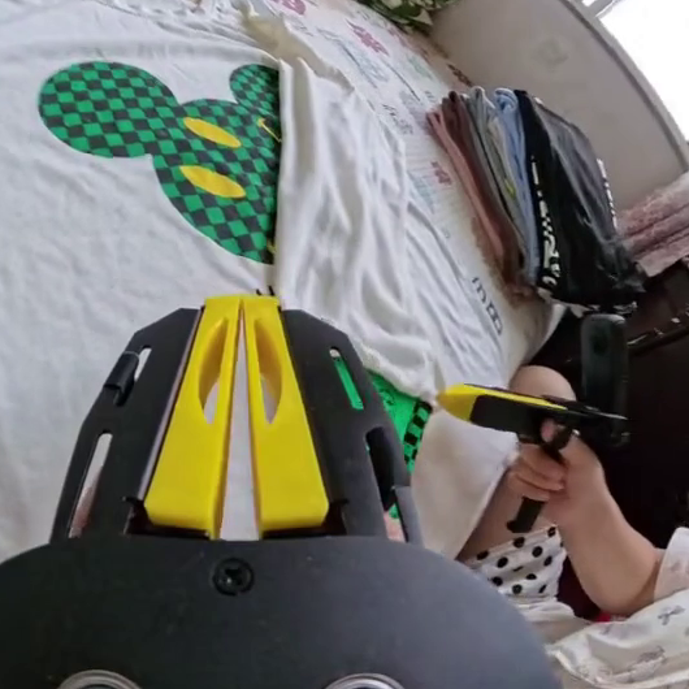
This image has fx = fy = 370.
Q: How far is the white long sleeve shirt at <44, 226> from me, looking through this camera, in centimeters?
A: 22.7
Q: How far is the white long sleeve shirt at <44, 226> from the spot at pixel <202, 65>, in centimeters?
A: 35.2
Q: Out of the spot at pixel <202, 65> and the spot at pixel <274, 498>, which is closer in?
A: spot at pixel <274, 498>
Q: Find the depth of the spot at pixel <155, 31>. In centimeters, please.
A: 35.4
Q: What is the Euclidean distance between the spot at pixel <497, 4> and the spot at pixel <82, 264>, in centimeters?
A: 228.7
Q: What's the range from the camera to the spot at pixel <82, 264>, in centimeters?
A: 24.5
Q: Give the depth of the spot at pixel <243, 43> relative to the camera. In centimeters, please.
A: 46.7
